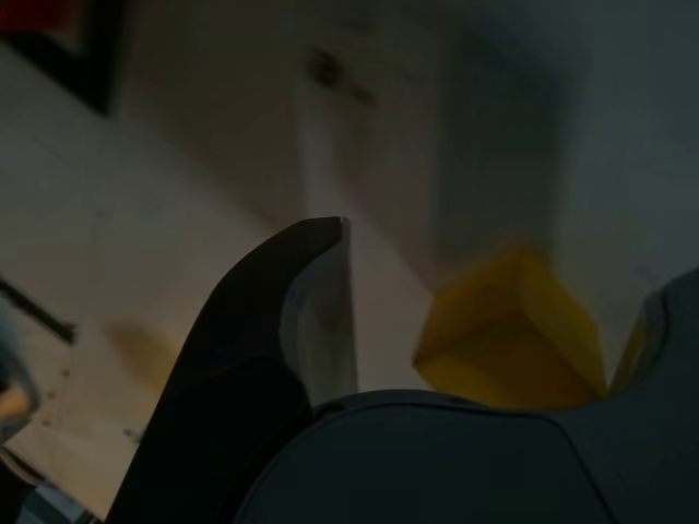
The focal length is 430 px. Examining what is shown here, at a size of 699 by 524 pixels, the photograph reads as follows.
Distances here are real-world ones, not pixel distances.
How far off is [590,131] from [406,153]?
0.054 metres

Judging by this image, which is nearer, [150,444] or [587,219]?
[150,444]

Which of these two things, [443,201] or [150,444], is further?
[443,201]

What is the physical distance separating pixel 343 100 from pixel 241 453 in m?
0.115

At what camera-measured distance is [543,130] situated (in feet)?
0.405

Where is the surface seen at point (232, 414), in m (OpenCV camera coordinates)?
(-0.018, 0.024, 0.066)

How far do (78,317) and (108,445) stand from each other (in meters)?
0.148

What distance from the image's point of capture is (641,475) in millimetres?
51

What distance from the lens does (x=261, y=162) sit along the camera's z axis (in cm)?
16.4

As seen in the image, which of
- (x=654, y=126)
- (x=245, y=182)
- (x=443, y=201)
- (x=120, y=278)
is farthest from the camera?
(x=120, y=278)

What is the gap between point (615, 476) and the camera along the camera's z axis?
0.051 metres

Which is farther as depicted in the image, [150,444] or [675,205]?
[675,205]

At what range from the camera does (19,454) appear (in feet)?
1.495

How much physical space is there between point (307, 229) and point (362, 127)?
0.174 feet

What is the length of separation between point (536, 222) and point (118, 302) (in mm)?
226

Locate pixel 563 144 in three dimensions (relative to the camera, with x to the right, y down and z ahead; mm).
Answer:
(63, -34, 123)

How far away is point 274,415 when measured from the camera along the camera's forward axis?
65 mm

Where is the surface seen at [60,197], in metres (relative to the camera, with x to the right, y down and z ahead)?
(-0.149, -0.034, 0.220)

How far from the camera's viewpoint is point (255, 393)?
0.226ft

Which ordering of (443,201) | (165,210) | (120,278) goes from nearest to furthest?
(443,201), (165,210), (120,278)

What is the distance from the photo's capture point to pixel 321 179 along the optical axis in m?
0.158

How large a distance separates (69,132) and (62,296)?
12.0 cm

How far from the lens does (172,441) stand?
64 mm
